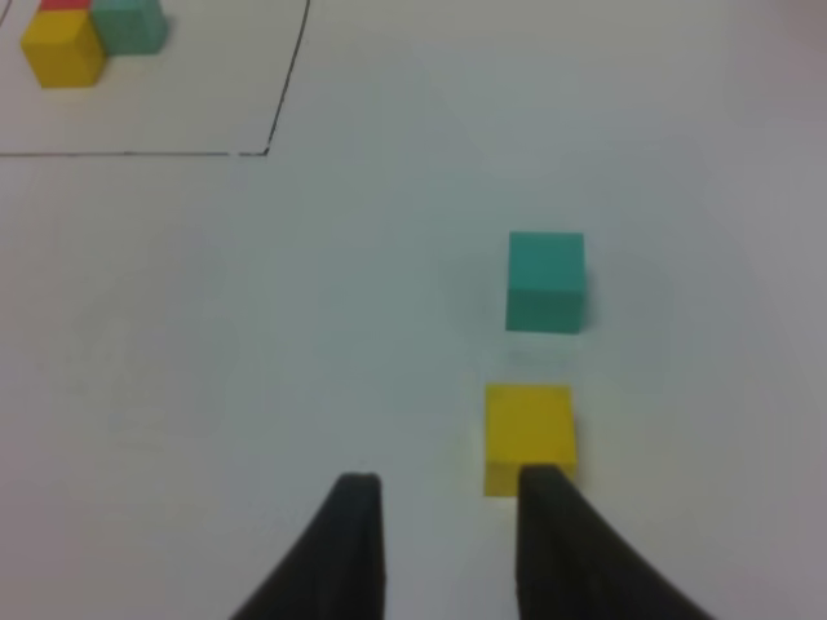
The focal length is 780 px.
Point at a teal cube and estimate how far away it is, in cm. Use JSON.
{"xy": [545, 279], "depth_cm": 40.9}
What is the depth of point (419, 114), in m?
0.553
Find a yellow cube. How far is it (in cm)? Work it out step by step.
Location: (530, 433)
Endpoints: (485, 439), (575, 439)
Size in pixels = 575 - 485 = 90 px
True size: about 4.1 cm
Distance = focal length * true size / size in pixels = 780 * 4.1 / 90 = 35.5 cm
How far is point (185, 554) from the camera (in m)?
0.363
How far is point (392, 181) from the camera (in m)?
0.513
